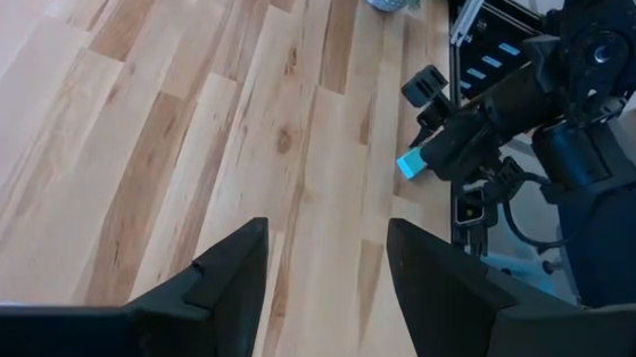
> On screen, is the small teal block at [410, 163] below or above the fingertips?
In the picture, the small teal block at [410, 163] is above the fingertips.
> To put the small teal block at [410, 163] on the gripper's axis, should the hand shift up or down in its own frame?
Move the gripper down.
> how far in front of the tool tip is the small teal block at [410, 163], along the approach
Around 373mm forward.
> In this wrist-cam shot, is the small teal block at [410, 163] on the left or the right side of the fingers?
Pretty sure it's right.
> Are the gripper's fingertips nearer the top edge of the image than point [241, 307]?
Yes.
